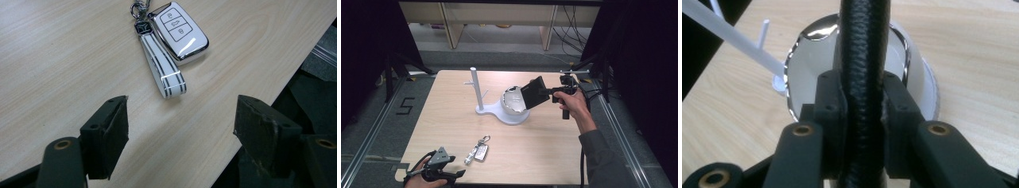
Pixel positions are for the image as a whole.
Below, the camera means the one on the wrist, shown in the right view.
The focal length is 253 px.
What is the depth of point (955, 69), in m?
0.274
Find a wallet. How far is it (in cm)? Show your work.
Position in the image: (865, 21)
Endpoints: (839, 71), (882, 73)
Size in pixels = sqrt((882 - 839)^2 + (73 - 71)^2) = 43 px
Actual size: about 1.6 cm
Distance from the camera = focal length * actual size / size in pixels = 253 * 1.6 / 43 = 9.4 cm
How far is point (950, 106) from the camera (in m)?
0.258
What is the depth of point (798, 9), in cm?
49.2
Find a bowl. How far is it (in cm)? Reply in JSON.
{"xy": [810, 69], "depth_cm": 28.2}
